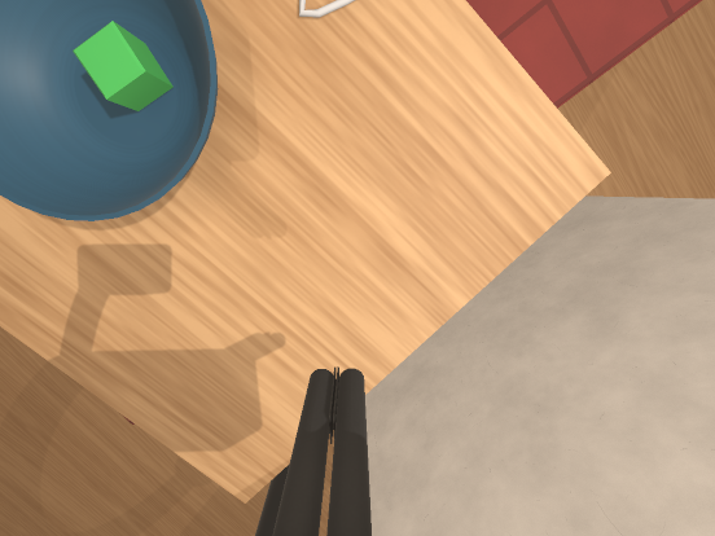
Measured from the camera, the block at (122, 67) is 15.8 centimeters away.
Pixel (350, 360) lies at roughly 24.1 centimeters from the camera.
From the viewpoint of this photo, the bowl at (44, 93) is 18.2 centimeters away.
